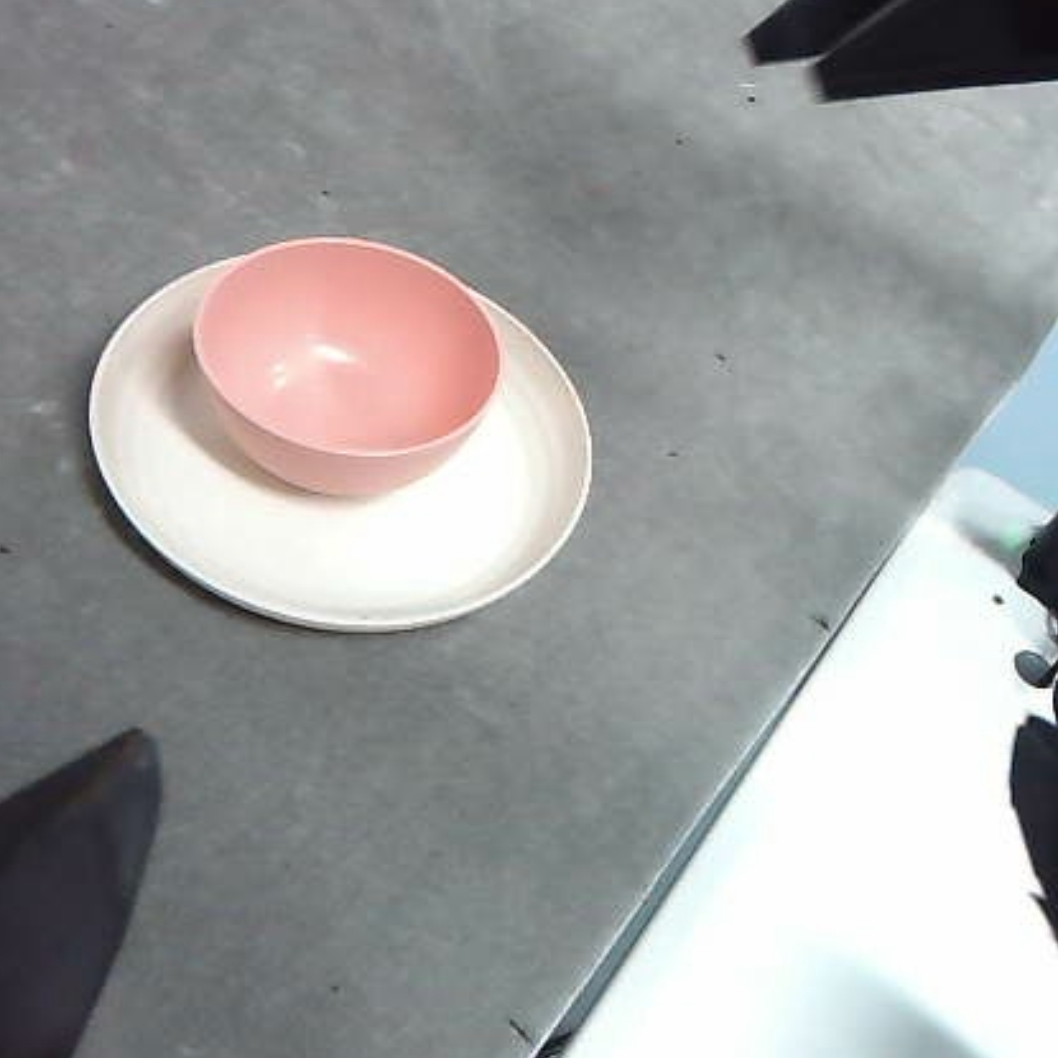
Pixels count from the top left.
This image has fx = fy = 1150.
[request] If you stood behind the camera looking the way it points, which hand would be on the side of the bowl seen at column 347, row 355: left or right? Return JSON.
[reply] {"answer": "left"}
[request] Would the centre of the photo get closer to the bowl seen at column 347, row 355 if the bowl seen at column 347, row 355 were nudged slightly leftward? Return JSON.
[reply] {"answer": "no"}
